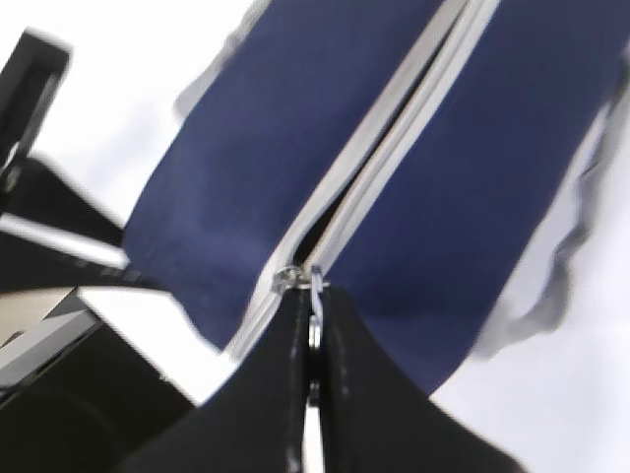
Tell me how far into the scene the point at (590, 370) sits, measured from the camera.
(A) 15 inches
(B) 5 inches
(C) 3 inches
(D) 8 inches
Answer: (A)
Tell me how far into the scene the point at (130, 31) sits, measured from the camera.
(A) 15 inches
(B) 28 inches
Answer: (A)
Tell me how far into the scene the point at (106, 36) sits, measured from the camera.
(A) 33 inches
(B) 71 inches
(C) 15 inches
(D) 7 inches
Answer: (C)
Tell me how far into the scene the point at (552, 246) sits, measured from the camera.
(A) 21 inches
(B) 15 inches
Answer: (B)
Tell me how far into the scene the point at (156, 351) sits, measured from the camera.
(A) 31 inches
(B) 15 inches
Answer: (B)
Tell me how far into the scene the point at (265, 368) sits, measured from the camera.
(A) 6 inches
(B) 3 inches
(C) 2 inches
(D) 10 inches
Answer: (B)
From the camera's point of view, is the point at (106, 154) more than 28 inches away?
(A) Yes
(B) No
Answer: (B)
